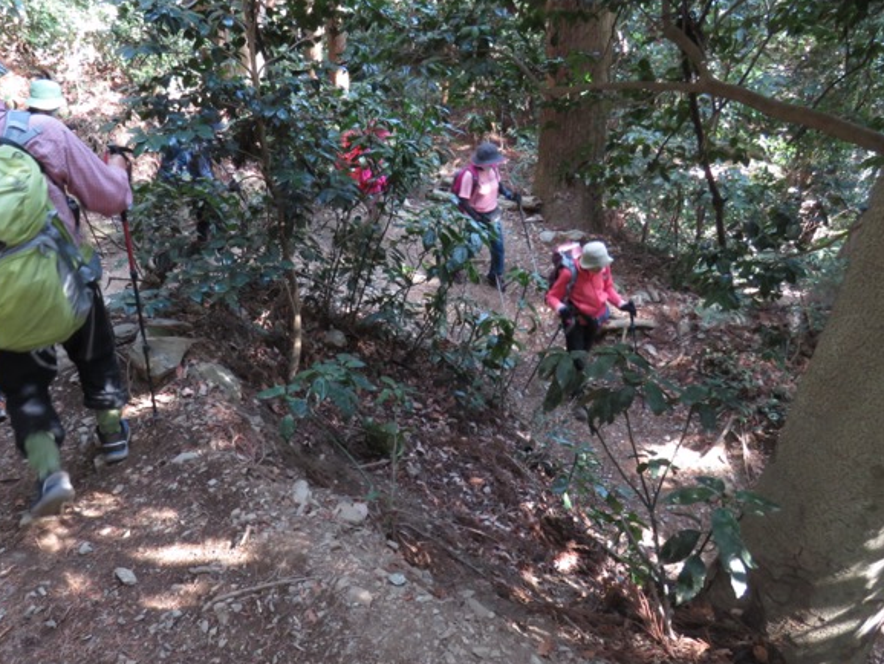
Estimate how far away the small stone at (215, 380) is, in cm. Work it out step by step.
Endpoints: (189, 364), (242, 395)
True size ≈ 38.4 cm
Size in pixels = sqrt((242 - 189)^2 + (395 - 364)^2) = 61 px
Focal length ≈ 650 px
Distance = focal length * true size / size in pixels = 650 * 38.4 / 61 = 409.2 cm
